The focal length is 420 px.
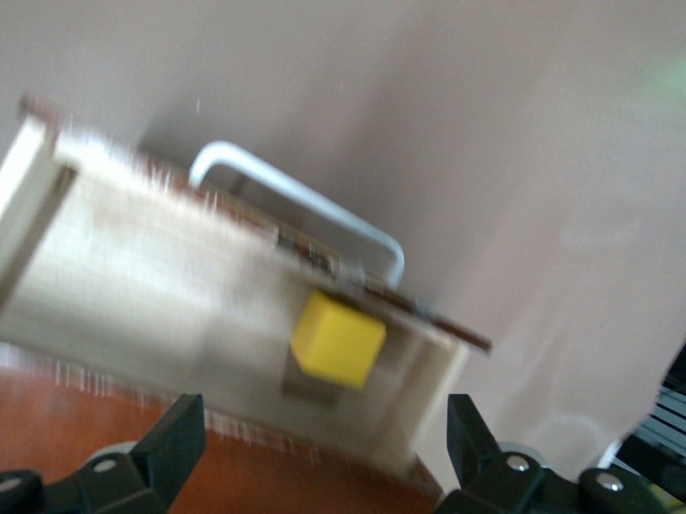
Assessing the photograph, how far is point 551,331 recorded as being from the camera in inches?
22.90

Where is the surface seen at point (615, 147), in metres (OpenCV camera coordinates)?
(0.366, -0.156, 0.560)

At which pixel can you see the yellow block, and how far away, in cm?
(338, 339), 33.6 cm

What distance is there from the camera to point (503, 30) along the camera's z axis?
18.73 inches

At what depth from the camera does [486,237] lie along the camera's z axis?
52.1 centimetres

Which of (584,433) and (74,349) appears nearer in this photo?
(74,349)

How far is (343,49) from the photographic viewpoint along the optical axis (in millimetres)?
425

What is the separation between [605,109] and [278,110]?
1.413ft

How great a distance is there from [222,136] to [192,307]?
0.573 feet

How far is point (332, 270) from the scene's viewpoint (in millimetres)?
292

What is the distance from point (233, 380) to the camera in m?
0.353

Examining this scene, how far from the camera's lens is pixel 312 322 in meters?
0.343

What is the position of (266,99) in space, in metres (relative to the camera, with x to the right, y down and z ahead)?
(-0.079, -0.161, 0.411)

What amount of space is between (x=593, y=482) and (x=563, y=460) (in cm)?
65.8

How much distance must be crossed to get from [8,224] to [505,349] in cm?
54.2

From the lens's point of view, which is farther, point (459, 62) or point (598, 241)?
point (598, 241)

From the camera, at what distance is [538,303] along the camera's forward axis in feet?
1.854

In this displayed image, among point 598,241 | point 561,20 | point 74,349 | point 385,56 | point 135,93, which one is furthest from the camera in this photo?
point 598,241
